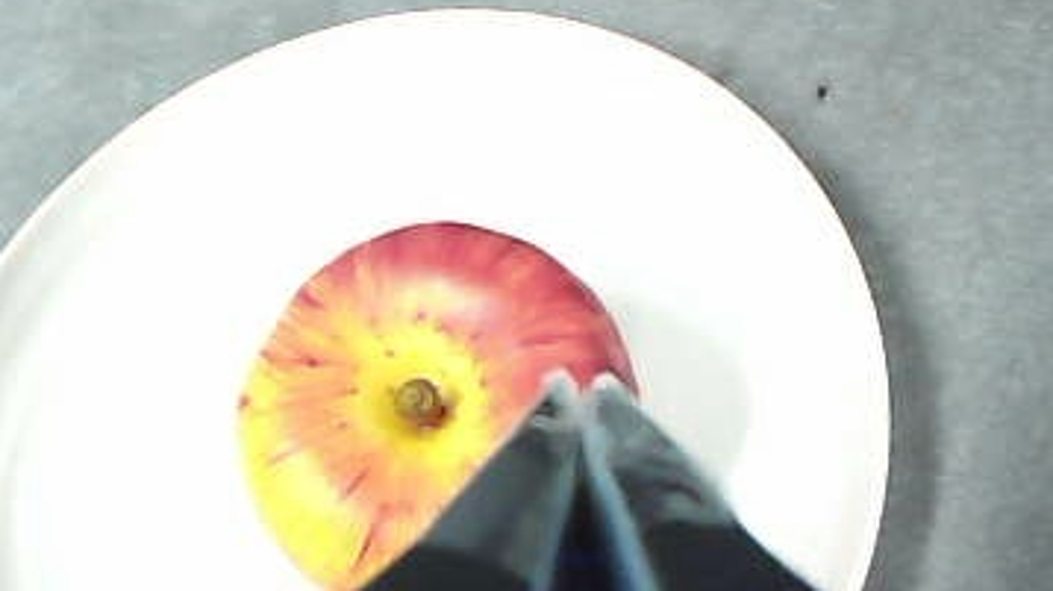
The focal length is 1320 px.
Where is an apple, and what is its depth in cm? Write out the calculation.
Position in the image: (407, 439)
Opposite edges: (254, 495), (554, 262)
Size in the image = √((554 - 254)² + (495 - 262)²) = 380 px
Physical size ≈ 6.2 cm
Distance from the camera = focal length · physical size / size in the image = 1320 · 6.2 / 380 = 21.5 cm
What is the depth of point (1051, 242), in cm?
28.6
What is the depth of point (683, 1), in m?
0.343
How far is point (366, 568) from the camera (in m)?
0.210
